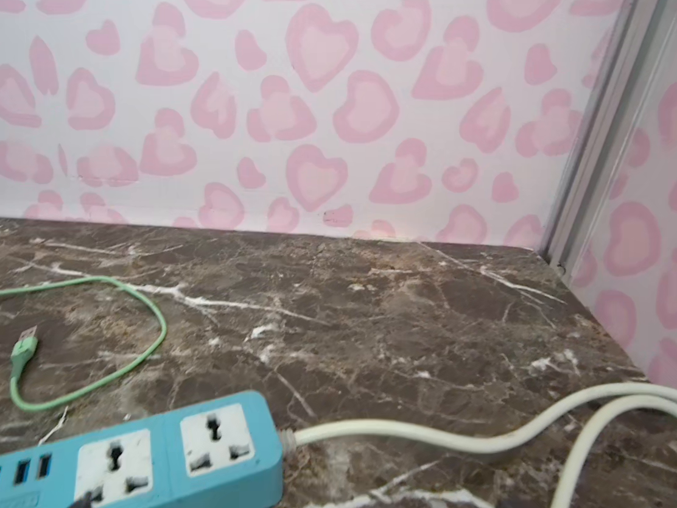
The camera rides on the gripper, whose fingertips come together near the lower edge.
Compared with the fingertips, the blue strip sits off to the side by 8.1 centimeters to the left.
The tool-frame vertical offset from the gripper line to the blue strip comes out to 8.9 centimeters down.
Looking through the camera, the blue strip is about 18.9 centimeters away.
